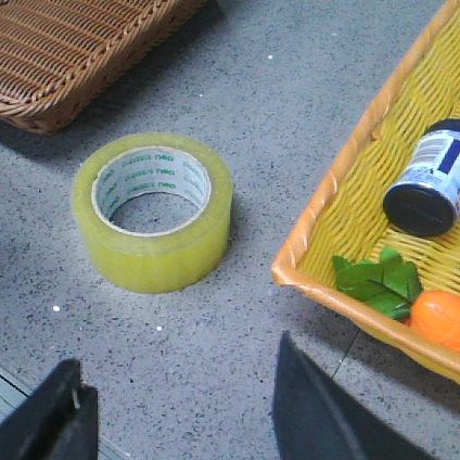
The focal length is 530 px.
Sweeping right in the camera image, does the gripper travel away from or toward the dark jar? Toward.
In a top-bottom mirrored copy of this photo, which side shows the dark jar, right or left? Right.
